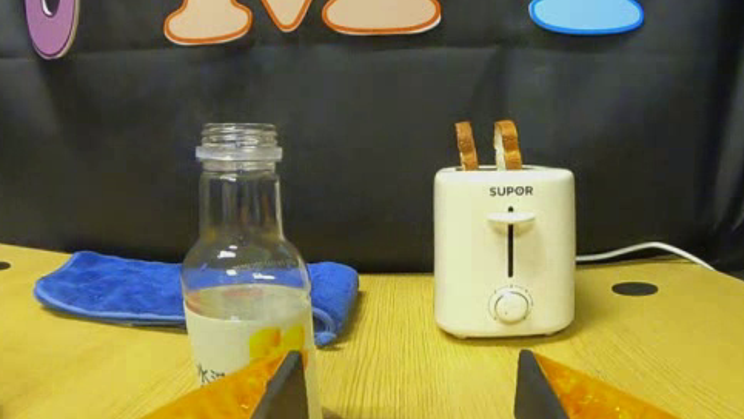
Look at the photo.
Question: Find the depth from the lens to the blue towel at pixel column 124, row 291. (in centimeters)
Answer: 40.8

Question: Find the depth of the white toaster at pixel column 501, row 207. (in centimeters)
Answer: 35.9

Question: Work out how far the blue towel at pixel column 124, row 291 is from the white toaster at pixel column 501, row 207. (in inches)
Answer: 14.8

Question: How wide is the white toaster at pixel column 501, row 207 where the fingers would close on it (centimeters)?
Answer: 10.7

